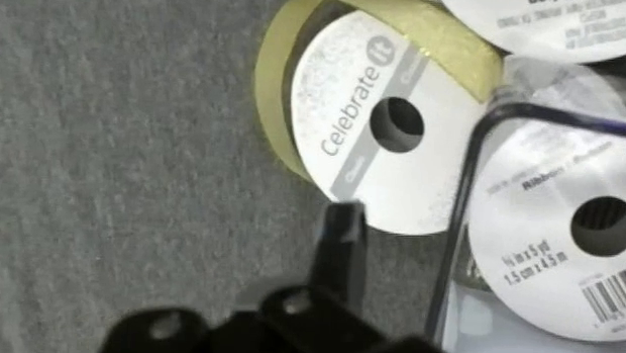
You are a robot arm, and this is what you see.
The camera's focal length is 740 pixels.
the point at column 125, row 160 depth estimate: 36.8 centimeters.
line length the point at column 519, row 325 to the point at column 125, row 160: 20.9 centimeters.
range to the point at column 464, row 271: 24.5 centimeters.
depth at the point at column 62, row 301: 42.8 centimeters.
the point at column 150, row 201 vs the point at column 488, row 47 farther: The point at column 150, row 201.
